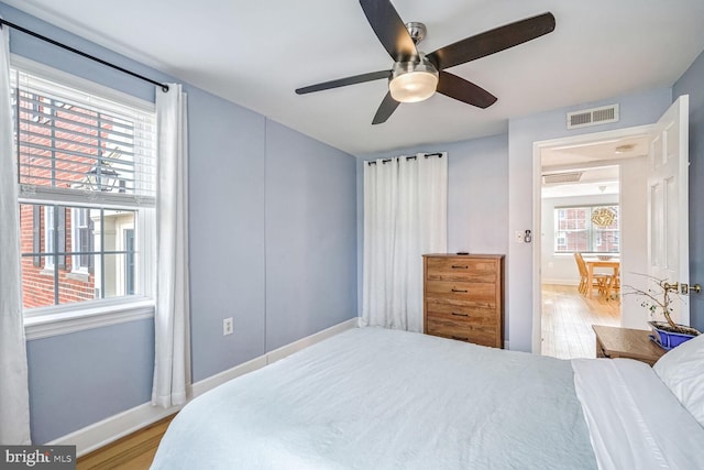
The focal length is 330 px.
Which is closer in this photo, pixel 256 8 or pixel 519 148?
pixel 256 8

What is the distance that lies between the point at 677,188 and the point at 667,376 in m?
1.28

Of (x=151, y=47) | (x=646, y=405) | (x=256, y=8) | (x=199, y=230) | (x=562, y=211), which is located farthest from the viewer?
(x=562, y=211)

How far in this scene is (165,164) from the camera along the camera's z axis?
6.89 feet

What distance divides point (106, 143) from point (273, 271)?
1600mm

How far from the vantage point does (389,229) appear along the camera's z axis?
13.1ft

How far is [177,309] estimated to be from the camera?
2092mm

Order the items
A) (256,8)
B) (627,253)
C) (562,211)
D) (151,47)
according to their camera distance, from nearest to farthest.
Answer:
(256,8), (151,47), (627,253), (562,211)

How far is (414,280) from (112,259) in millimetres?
2860

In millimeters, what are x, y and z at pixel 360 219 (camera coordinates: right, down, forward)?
(110, -205, 4332)

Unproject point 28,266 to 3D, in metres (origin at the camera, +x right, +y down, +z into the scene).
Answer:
(-1.67, 0.16, 1.68)

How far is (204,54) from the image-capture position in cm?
197

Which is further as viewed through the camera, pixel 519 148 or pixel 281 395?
pixel 519 148

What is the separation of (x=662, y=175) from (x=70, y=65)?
3.62 meters

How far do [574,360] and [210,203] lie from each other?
247cm

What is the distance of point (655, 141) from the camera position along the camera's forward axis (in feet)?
7.59

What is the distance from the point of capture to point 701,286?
1.92 m

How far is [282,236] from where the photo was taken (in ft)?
10.4

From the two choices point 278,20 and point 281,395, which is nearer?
point 281,395

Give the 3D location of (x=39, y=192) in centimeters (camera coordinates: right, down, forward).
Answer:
(-160, -22, 167)

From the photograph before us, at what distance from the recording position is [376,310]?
13.2 feet

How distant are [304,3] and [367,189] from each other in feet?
8.87

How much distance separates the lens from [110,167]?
6.42ft
